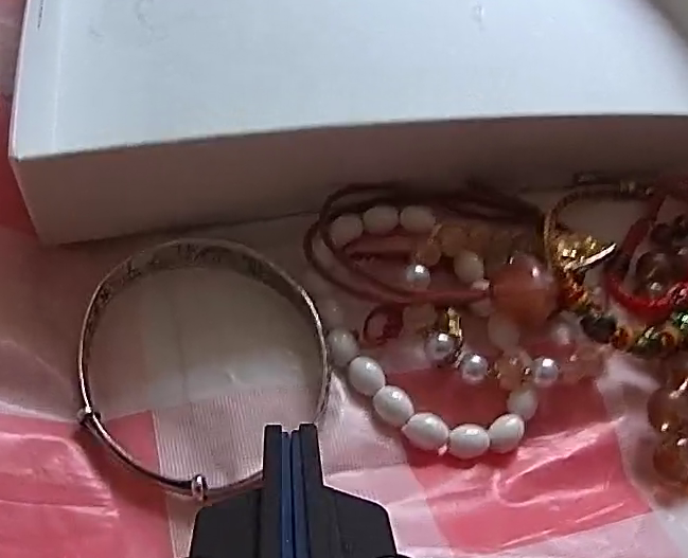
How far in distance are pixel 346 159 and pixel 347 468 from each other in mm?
76

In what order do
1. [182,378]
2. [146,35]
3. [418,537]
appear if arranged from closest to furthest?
[418,537] → [182,378] → [146,35]

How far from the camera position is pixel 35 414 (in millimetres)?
137

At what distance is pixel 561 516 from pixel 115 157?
0.13m

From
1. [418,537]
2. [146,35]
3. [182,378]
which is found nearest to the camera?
[418,537]

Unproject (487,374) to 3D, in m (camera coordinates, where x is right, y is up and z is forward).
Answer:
(0.035, -0.023, 0.156)

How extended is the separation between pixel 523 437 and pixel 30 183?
0.13 meters

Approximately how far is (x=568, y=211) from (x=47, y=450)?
163 mm

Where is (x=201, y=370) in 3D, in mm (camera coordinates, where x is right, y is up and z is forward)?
(-33, -22, 151)

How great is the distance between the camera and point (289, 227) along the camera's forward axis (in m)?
0.18

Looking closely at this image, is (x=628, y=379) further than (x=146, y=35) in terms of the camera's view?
No

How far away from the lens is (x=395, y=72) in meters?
0.22

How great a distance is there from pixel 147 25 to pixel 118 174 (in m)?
0.10

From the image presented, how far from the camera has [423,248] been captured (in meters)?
0.17

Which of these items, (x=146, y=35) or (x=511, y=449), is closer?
(x=511, y=449)

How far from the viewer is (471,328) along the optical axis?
0.532ft

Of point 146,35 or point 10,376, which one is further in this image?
point 146,35

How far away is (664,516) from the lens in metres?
0.14

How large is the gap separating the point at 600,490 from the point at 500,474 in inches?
1.07

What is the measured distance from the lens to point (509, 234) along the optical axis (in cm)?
18.0

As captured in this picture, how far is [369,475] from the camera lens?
0.455ft

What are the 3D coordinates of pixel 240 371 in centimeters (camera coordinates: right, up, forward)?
(-2.4, -2.2, 15.2)

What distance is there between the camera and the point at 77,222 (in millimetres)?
158
